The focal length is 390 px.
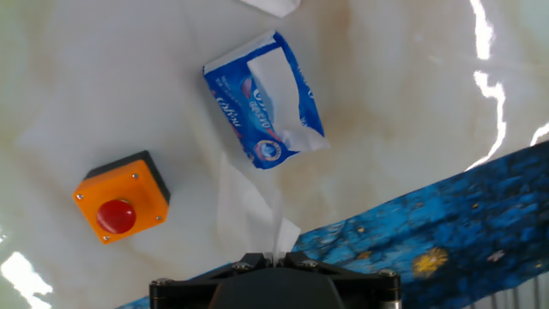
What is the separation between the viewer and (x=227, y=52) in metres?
0.45

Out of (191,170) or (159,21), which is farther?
(191,170)

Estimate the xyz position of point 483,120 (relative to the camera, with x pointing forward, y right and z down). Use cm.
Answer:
(53.9, 28.5, -5.4)

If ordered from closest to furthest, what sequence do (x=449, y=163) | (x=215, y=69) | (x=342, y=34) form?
1. (x=215, y=69)
2. (x=342, y=34)
3. (x=449, y=163)

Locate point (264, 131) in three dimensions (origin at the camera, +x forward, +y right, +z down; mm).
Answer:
(435, -15, -32)

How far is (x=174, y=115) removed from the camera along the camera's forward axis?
1.541ft

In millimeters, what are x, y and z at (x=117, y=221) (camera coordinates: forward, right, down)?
(421, -173, 66)

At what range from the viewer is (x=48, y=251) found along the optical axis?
516mm

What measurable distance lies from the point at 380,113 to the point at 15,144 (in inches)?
17.64

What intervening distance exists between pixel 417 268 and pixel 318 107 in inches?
12.67

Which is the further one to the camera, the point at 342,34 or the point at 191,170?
the point at 191,170

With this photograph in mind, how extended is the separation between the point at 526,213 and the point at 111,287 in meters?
0.64

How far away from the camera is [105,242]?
45.1cm

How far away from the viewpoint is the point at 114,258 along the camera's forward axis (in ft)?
1.75

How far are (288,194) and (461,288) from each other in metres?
0.36

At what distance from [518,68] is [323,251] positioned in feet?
1.21

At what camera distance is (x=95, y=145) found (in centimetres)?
47.0

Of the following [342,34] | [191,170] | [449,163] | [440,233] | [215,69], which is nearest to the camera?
[215,69]

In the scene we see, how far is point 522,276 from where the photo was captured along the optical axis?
0.67 meters

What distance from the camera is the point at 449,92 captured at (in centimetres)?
51.5

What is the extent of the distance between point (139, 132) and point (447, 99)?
400mm

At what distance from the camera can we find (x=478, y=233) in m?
0.61

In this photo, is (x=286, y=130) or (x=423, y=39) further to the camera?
(x=423, y=39)
